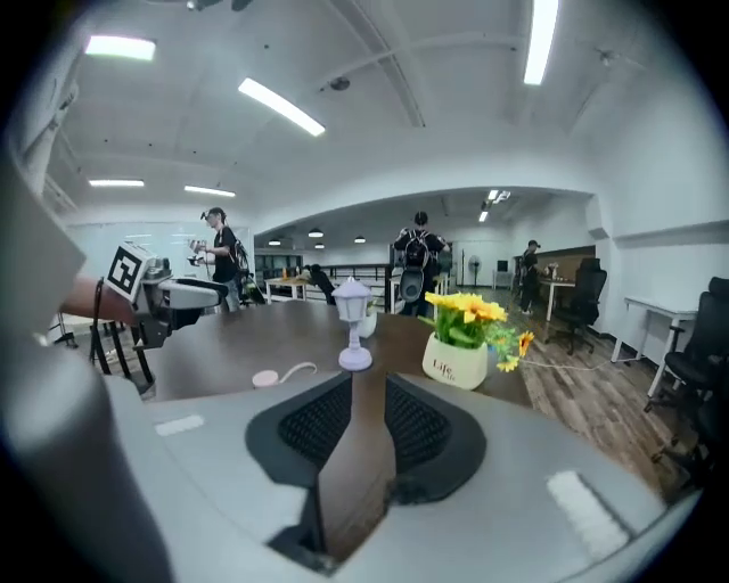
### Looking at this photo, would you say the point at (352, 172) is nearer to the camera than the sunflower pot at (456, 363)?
no

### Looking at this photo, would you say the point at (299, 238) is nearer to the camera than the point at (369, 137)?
no

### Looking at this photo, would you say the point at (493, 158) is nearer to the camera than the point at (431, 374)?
no

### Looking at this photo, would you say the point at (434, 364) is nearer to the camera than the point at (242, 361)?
yes

